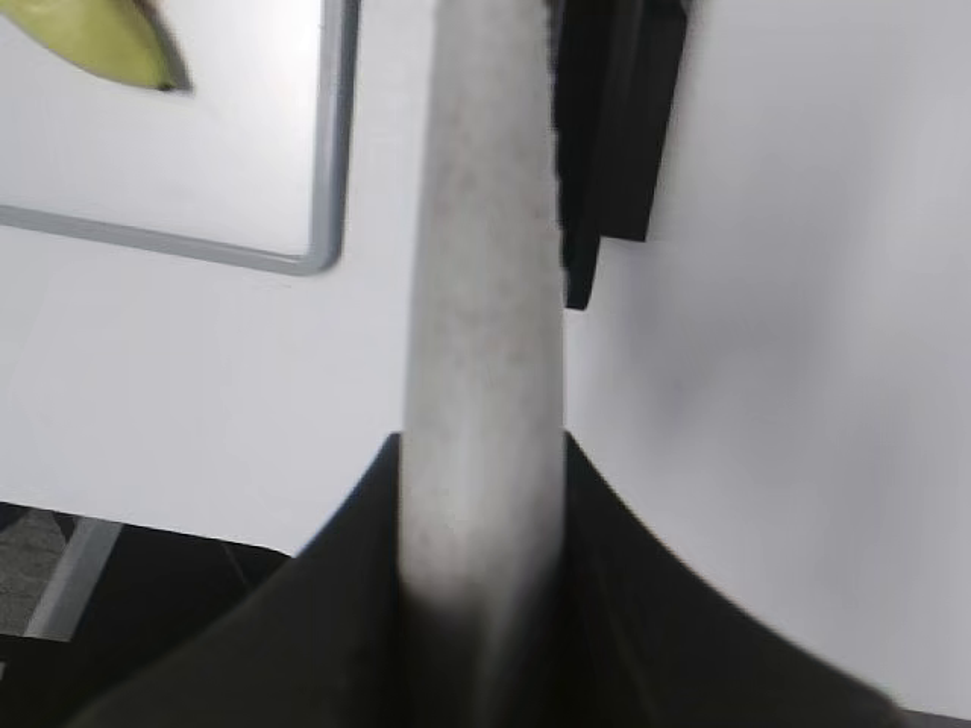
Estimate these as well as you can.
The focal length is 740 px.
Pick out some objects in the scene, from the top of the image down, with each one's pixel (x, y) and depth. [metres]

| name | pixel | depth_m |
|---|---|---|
| yellow-green banana | [113, 40] | 0.230 |
| white tray | [249, 166] | 0.264 |

